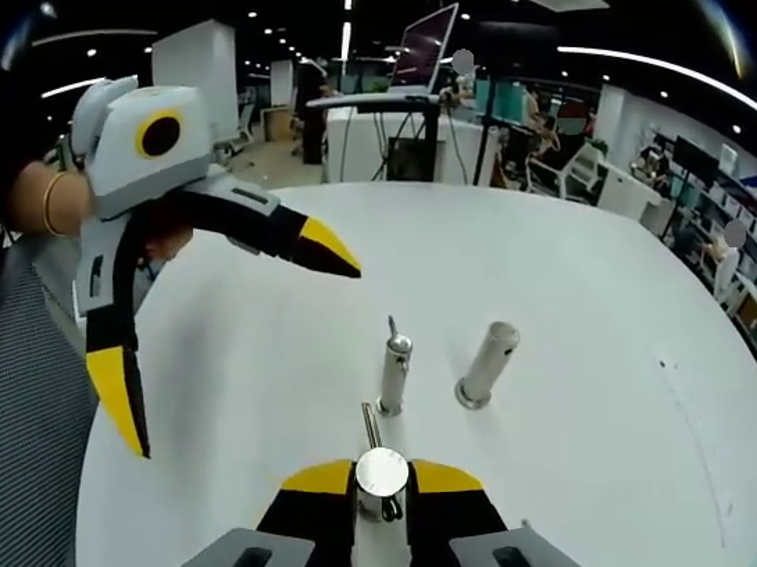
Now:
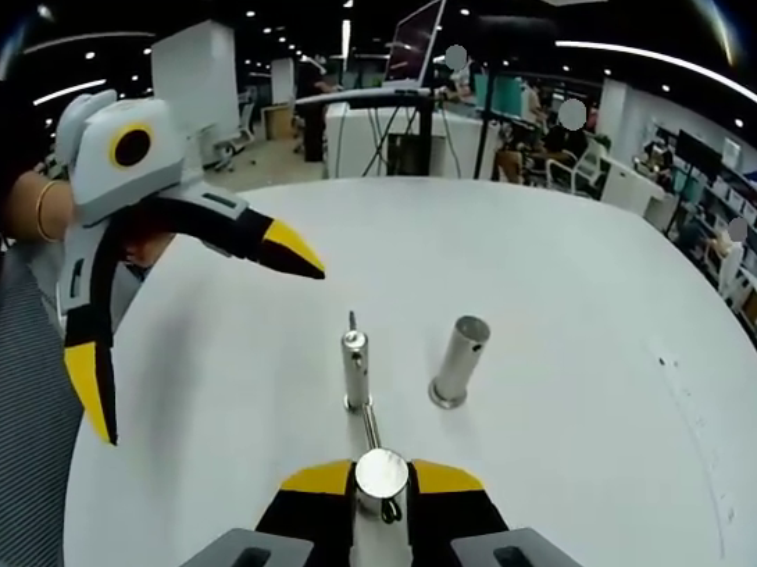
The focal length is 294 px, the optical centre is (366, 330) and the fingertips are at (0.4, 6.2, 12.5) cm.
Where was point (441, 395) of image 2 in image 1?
[467, 396]
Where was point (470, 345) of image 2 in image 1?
[502, 349]
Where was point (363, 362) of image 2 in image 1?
[406, 365]
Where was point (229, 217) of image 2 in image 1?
[262, 213]
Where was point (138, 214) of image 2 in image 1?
[160, 209]
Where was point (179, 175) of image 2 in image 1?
[206, 169]
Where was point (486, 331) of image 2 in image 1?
[517, 336]
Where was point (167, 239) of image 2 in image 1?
[187, 236]
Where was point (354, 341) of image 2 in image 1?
[402, 345]
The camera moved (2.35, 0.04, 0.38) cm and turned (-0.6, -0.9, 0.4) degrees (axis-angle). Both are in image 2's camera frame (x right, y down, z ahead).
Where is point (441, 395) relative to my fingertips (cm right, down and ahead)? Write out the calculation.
Same point in image 1: (467, 396)
Lens distortion: too large to triangulate
Depth by eye ~ 18.4 cm
Right of the camera ~ 4.8 cm
Down from the camera ~ 4.2 cm
From the fingertips = (right, down, depth) - fingertips = (4.8, 4.2, 18.4) - (0.4, 6.2, 12.5) = (4.4, -2.0, 5.9) cm
If I closed now, would that point be between the fingertips? no
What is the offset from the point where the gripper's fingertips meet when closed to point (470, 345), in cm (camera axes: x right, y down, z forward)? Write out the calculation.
Same point in image 1: (502, 349)
Lens distortion: too large to triangulate
Depth by eye ~ 14.4 cm
Right of the camera ~ 5.3 cm
Down from the camera ~ 0.8 cm
From the fingertips = (right, down, depth) - fingertips = (5.3, 0.8, 14.4) - (0.4, 6.2, 12.5) = (4.9, -5.4, 1.9) cm
If I closed now, would that point be between the fingertips? no
